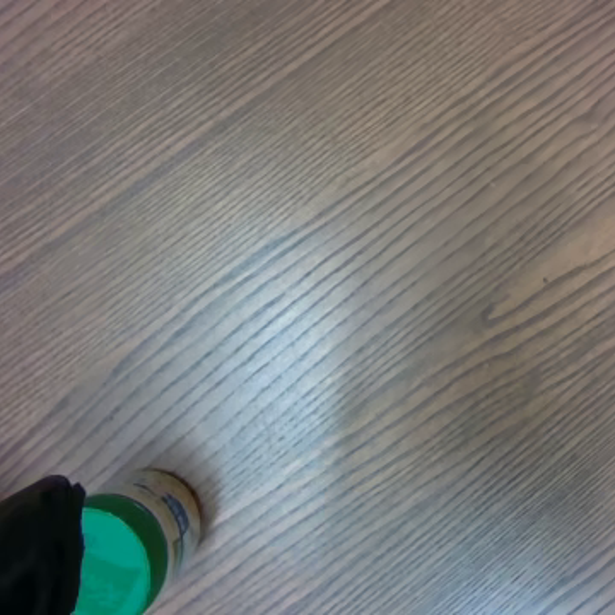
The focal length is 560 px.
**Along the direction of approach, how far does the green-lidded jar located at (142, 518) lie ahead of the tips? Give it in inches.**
About 5.2 in.

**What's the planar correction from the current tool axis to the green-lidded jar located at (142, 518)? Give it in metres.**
The gripper should go 0.116 m left and 0.139 m down.

